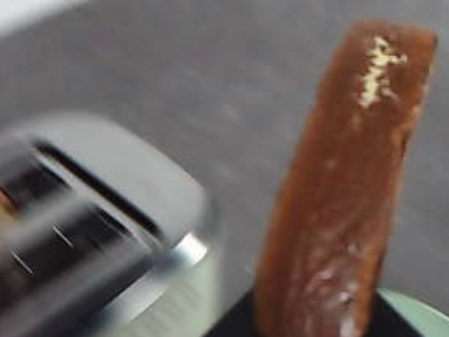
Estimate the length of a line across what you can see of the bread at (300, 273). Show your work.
True size ~ 1.6 cm
Edge pixels: (258, 266), (376, 287)
Apparent size = sqrt((376 - 258)**2 + (287 - 266)**2) = 120 px
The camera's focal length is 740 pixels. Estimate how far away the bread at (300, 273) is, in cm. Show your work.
Distance = focal length * true size / apparent size = 740 * 1.6 / 120 = 9.9 cm
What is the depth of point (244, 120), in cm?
75.3
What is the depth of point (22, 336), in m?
0.35
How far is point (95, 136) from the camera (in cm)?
45.3
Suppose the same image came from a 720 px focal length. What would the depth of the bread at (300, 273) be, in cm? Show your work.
Distance = focal length * true size / apparent size = 720 * 1.6 / 120 = 9.6 cm
